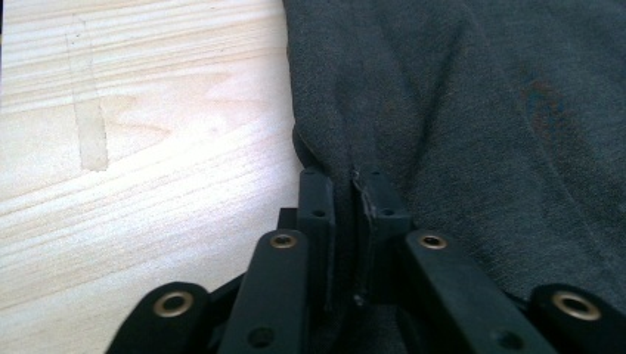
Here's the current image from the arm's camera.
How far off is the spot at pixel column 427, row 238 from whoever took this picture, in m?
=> Approximately 0.072 m.
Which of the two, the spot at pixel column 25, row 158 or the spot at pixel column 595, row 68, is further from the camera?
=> The spot at pixel column 595, row 68.
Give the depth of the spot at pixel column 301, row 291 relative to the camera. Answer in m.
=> Approximately 0.056 m.
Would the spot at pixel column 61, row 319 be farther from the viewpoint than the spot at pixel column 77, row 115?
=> No.
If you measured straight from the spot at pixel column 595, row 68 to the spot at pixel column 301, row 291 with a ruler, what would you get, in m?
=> Approximately 0.180 m.
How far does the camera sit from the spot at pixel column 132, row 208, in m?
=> Approximately 0.108 m.
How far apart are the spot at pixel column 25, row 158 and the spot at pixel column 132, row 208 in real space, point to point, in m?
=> Approximately 0.046 m.
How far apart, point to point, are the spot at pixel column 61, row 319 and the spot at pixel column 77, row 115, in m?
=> Approximately 0.076 m.
